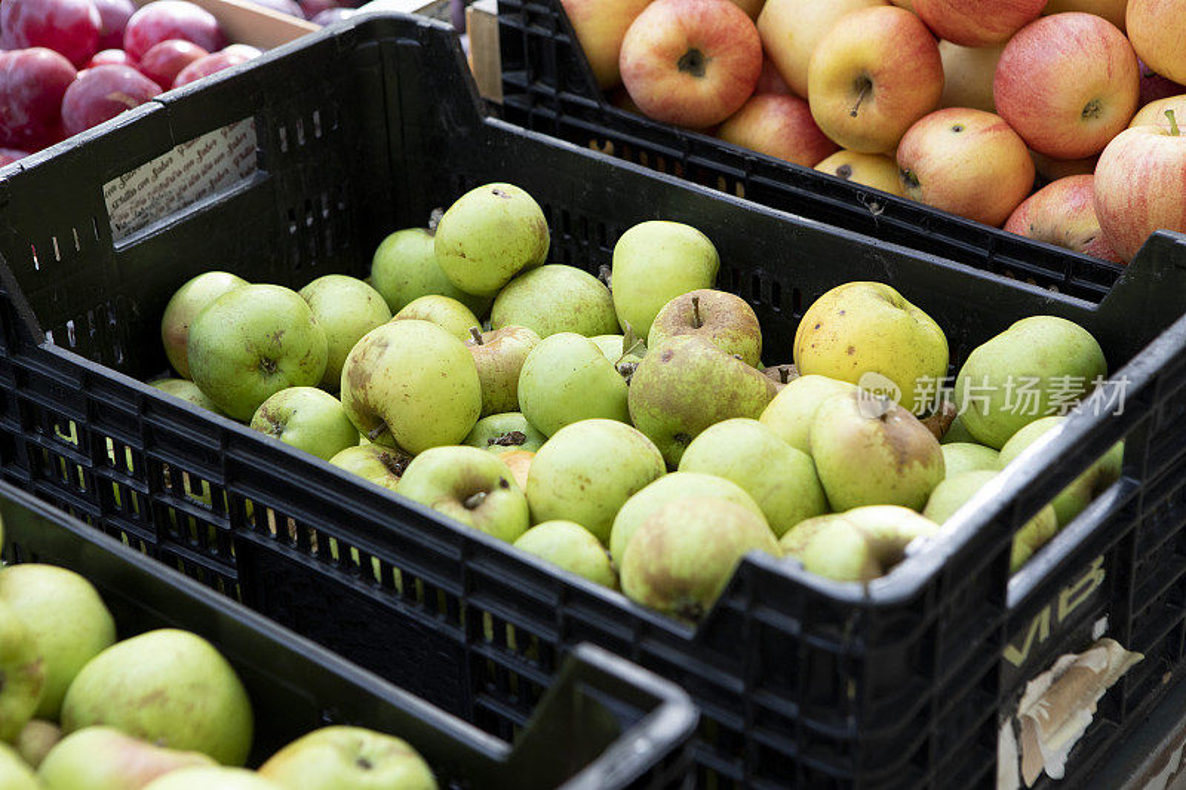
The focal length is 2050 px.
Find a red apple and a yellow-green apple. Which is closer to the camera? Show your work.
Red apple: at (1068, 85), depth ≈ 107.7 cm
Yellow-green apple: at (165, 695), depth ≈ 78.7 cm
Compare the depths: 78.7 < 107.7
Closer to the camera: yellow-green apple
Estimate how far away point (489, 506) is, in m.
0.894
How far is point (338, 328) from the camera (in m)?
1.097
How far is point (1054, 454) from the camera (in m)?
0.785
